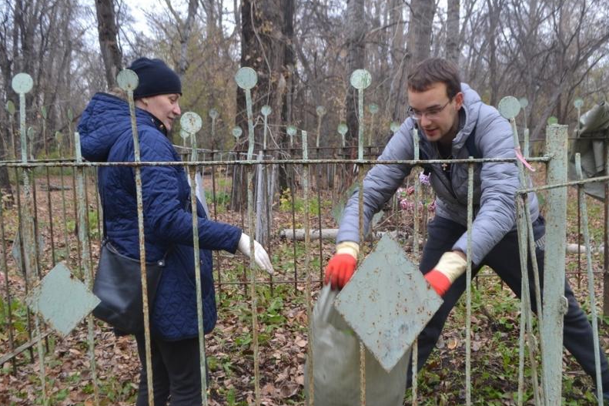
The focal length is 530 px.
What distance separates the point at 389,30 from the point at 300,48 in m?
7.44

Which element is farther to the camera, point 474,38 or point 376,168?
point 474,38

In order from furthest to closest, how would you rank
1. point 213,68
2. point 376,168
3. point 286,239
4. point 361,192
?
point 213,68 → point 286,239 → point 376,168 → point 361,192

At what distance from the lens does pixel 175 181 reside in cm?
211

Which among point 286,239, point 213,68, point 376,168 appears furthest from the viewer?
point 213,68

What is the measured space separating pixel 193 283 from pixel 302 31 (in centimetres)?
1360

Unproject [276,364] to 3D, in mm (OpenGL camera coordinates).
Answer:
(-201, -1150, -3749)

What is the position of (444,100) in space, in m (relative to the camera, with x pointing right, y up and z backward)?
(0.62, 0.45, -2.35)

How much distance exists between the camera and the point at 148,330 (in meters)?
2.08

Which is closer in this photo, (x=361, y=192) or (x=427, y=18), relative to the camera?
(x=361, y=192)

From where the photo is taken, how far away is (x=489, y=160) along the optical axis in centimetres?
201

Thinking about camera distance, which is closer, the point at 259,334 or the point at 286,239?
the point at 259,334

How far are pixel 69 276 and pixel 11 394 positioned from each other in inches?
76.7

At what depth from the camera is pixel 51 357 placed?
13.4ft

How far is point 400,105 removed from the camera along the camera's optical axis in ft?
44.2

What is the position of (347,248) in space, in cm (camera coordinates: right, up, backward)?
(18, -19, -219)

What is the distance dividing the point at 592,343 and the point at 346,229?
1532 mm

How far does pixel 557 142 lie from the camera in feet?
6.66

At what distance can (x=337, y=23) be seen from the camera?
1542 cm

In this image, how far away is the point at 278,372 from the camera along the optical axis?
11.9ft

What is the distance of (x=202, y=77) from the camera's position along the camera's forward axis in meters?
21.8

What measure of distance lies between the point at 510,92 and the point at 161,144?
21.3 m

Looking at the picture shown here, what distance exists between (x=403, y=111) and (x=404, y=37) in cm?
684
